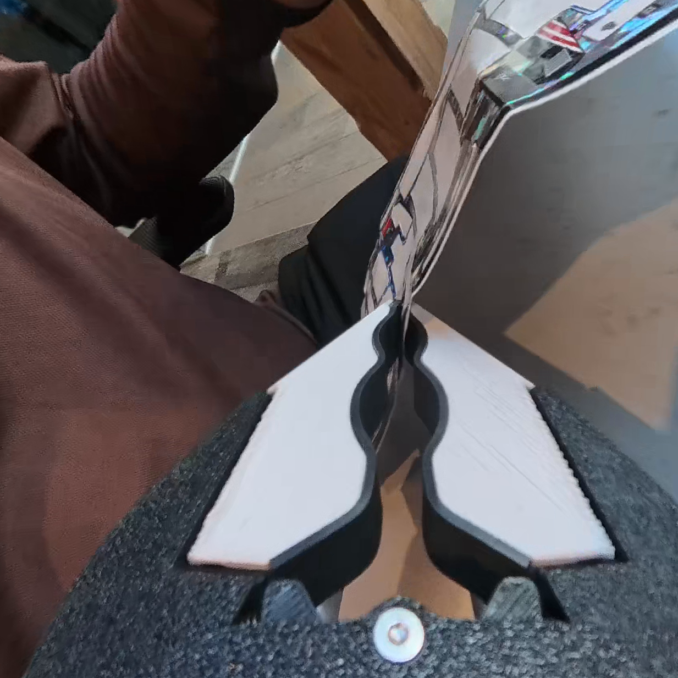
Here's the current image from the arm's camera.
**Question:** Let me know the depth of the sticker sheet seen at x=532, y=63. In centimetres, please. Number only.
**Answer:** 9.9

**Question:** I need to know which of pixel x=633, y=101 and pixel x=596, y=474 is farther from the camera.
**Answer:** pixel x=633, y=101

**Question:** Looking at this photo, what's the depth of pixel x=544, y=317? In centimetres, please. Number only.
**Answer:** 14.2

